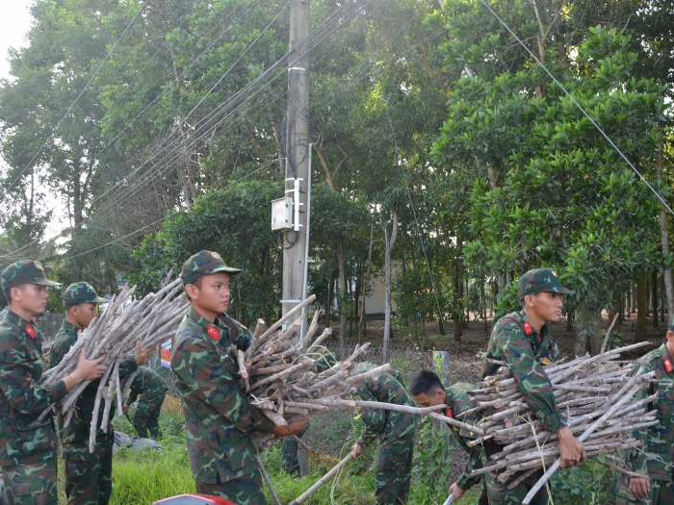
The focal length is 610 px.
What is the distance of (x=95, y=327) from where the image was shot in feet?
15.5

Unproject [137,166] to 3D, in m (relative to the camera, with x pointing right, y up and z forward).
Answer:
(-6.16, 2.64, 19.09)

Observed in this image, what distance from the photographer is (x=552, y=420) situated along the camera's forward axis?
3.57 metres

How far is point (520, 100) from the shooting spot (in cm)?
746

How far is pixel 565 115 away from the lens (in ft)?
23.0

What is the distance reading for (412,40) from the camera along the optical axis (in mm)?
12409

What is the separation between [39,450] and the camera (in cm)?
421

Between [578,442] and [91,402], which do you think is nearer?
[578,442]

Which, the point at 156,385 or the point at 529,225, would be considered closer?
the point at 529,225

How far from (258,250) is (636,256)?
785cm

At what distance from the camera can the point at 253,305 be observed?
41.2 ft

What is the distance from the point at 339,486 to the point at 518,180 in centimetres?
394

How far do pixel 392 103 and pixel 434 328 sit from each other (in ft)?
45.6

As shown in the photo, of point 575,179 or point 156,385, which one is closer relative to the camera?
point 575,179

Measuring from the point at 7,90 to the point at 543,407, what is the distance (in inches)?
1147

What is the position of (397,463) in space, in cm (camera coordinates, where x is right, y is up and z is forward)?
(53, -184, 534)

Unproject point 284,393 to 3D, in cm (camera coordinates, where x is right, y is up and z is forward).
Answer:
(-30, -82, 354)

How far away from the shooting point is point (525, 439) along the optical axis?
3.70 meters

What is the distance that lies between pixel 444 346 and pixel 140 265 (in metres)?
9.23

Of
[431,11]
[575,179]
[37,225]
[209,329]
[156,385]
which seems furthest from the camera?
[37,225]

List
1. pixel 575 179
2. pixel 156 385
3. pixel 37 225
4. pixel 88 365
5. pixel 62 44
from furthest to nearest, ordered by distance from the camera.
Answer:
pixel 37 225 > pixel 62 44 > pixel 156 385 > pixel 575 179 > pixel 88 365

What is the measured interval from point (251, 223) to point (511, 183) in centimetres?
611

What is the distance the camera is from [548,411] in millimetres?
3585
